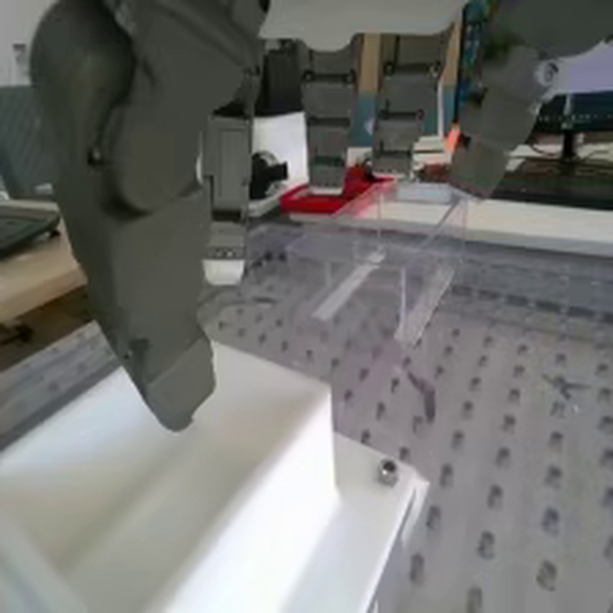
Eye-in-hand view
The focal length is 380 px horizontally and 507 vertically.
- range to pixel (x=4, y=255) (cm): 70
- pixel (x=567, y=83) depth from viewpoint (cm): 85
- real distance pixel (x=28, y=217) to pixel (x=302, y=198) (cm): 61
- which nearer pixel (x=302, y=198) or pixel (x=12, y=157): pixel (x=302, y=198)
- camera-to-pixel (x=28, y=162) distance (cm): 131
